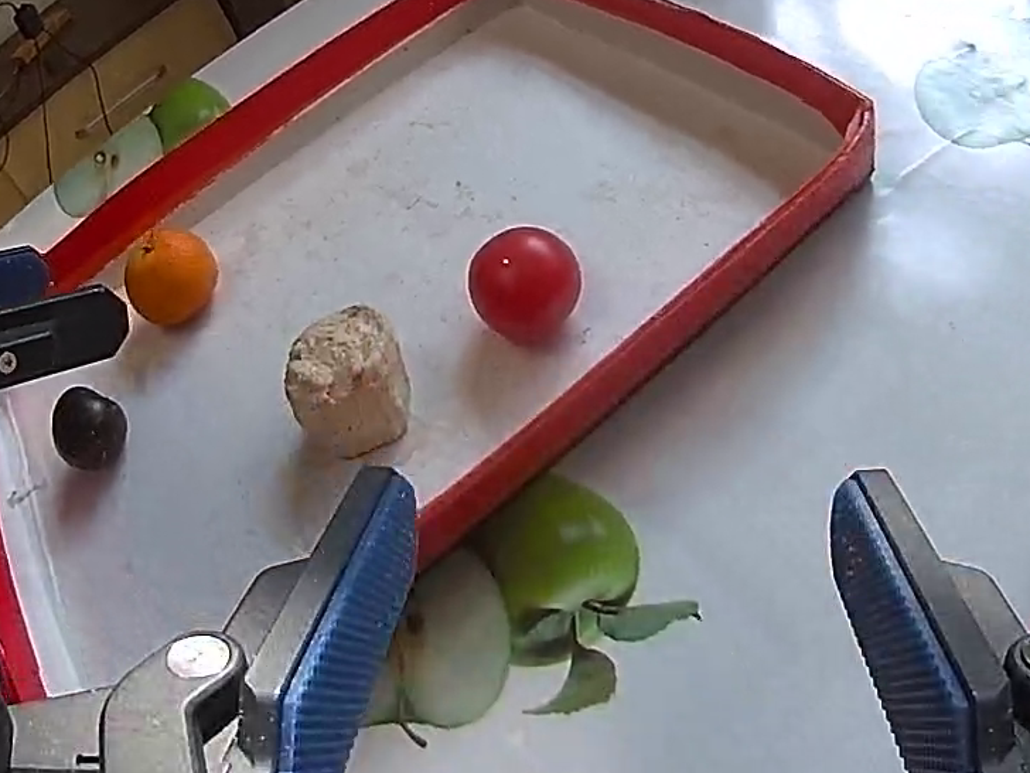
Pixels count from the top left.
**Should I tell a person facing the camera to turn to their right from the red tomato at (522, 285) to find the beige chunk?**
Yes.

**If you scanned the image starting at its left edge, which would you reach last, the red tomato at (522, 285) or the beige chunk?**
The red tomato.

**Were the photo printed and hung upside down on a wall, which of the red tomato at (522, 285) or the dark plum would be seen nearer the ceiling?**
The dark plum.

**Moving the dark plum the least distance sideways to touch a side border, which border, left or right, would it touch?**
Left.

